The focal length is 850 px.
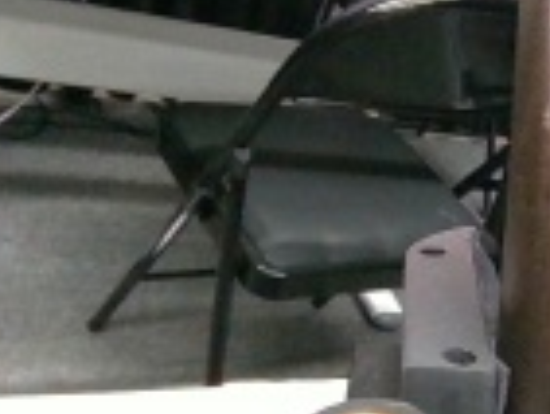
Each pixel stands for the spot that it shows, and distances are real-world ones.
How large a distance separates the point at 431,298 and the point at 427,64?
839 millimetres

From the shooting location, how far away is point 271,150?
117.2 centimetres

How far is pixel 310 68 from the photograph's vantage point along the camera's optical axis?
863 millimetres

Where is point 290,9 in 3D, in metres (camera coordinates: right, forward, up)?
(0.043, 1.814, 0.398)

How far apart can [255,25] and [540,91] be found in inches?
69.62

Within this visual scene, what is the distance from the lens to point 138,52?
5.190 ft

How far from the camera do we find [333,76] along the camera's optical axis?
2.906 feet

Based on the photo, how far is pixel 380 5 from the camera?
2.606 feet

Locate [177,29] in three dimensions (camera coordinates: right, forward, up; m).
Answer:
(-0.162, 1.635, 0.314)

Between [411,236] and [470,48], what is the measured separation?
256 millimetres

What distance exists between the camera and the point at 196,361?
141.6cm

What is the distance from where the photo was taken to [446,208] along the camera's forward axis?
1.166m

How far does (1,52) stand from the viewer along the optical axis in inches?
60.72

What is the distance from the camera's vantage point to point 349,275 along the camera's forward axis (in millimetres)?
1031

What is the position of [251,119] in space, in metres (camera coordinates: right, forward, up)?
(-0.019, 0.935, 0.091)
